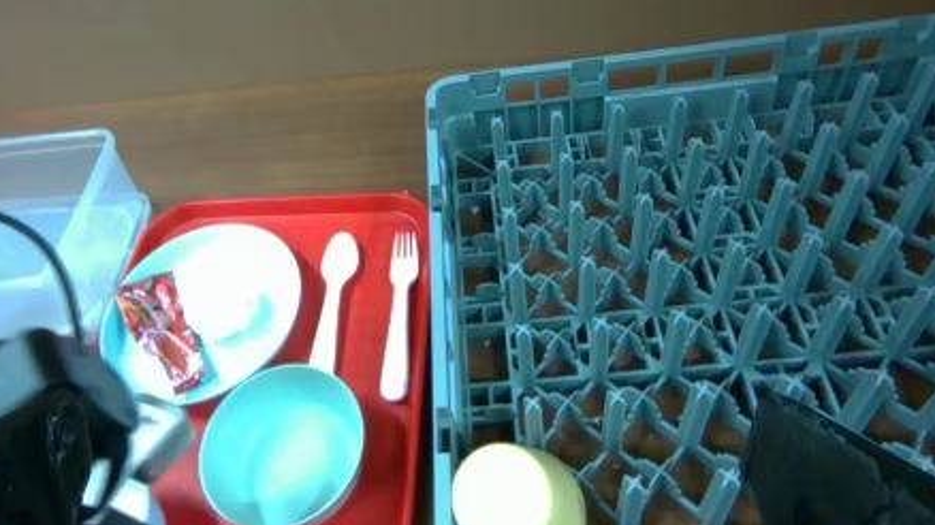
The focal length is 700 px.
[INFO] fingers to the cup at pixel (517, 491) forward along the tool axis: 202 millimeters
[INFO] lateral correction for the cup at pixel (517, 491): right
